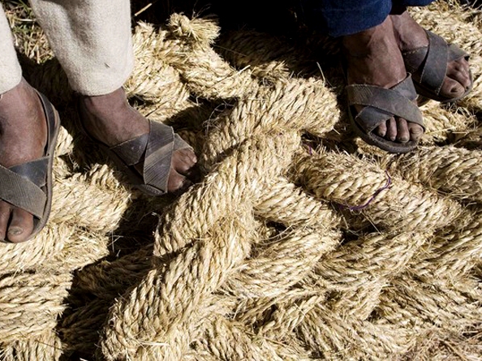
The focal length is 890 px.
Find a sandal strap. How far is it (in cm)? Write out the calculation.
Position in the image: (384, 103)
Edge pixels: (348, 103), (418, 107)
Size in the image = sqrt((418 - 348)^2 + (107 - 103)^2) = 70 px
Physical size ≈ 10.4 cm
Distance = focal length * physical size / size in the image = 890 * 10.4 / 70 = 132.2 cm
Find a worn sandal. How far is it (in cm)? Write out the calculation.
Position in the image: (24, 178)
Edge pixels: (11, 204), (57, 111)
Size in the image = sqrt((57 - 11)^2 + (204 - 111)^2) = 104 px
Physical size ≈ 15.0 cm
Distance = focal length * physical size / size in the image = 890 * 15.0 / 104 = 128.4 cm
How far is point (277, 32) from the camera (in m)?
1.516
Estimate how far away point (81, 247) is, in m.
1.368
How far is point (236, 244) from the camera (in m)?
1.271
